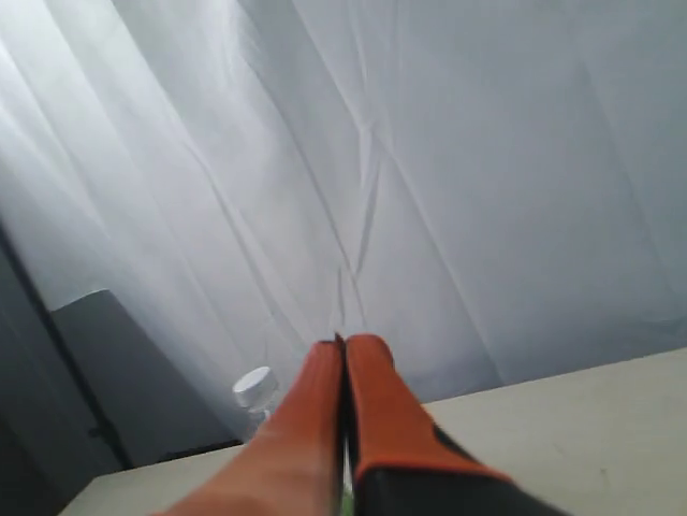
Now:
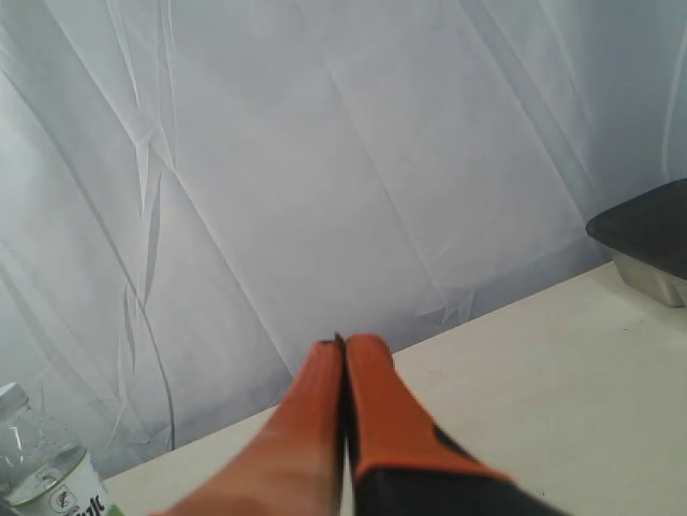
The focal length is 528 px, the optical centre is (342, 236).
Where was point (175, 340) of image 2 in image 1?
[382, 314]
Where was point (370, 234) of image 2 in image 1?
[601, 233]
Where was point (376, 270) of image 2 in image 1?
[602, 271]
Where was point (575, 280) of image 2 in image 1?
out of view
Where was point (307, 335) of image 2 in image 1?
[514, 328]
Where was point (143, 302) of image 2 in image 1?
[355, 277]
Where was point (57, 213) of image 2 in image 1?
[286, 190]
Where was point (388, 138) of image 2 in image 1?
[638, 128]
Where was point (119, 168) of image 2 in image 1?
[343, 152]
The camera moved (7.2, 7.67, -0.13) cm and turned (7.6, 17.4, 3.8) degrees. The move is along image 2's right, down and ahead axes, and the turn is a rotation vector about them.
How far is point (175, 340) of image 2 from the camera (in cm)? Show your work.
Match in image 1: (382, 314)
Lens distortion: small
Corrected for the turn = (382, 314) rotated by (-7.6, -17.4, -3.8) degrees = (226, 393)
Disparity in y = 393 - 340 = 53 px
Pixels from centre = 393 - 236 = 157 px
Depth = (focal length * move down - pixels from centre * move ahead) / disparity = (528 * 7.67 - 157 * (-0.13)) / 53 = (4049.76 - (-20.41)) / 53 = 4070.17 / 53 = 76.8 cm
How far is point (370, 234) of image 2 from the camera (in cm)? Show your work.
Match in image 1: (601, 233)
Lens distortion: small
Corrected for the turn = (601, 233) rotated by (-7.6, -17.4, -3.8) degrees = (425, 290)
Disparity in y = 290 - 234 = 56 px
Pixels from centre = 290 - 236 = 54 px
Depth = (focal length * move down - pixels from centre * move ahead) / disparity = (528 * 7.67 - 54 * (-0.13)) / 56 = (4049.76 - (-7.02)) / 56 = 4056.78 / 56 = 72.4 cm
